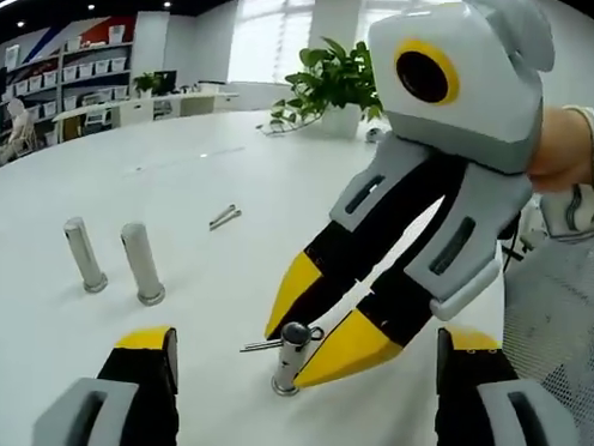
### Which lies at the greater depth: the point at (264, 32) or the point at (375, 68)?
point at (264, 32)

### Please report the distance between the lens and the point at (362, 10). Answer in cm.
194.2

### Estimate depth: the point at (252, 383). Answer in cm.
13.6

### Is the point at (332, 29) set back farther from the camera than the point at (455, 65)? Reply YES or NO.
YES

